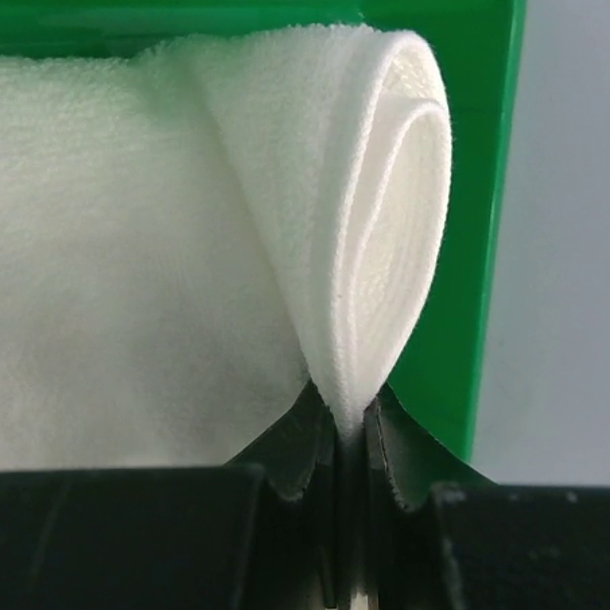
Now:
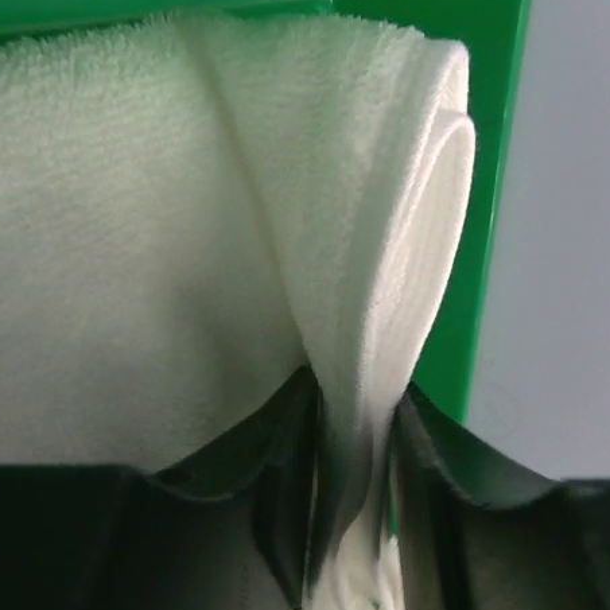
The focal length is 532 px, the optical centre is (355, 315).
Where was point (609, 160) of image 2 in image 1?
[602, 149]
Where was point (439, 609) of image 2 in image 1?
on the gripper
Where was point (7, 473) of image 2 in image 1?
on the gripper
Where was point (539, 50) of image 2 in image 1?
[540, 56]
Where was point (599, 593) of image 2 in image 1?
on the gripper
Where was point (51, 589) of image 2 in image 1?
on the gripper
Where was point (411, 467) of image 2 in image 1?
on the gripper
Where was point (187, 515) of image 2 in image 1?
on the gripper
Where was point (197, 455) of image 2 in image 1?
on the gripper
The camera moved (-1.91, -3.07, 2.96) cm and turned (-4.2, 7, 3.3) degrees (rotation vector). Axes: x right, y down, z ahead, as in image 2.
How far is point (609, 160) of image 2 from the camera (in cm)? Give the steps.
In image 1: (602, 149)
Lens distortion: small
With the camera's turn undone = (602, 149) rotated by (4.2, -7, -3.3) degrees = (522, 102)
Shift in x = 522 - 609 = -87 px
Pixels from centre = 522 - 355 = 167 px
Depth = (focal length · move right - pixels from centre · move ahead) / shift = (532 · (-1.91) - 167 · 2.96) / (-87) = (-1016.12 - 494.32) / (-87) = -1510.44 / (-87) = 17.4 cm
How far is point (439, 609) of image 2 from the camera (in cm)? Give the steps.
In image 1: it moves with the camera, so can't triangulate
Estimated depth ≈ 7.0 cm
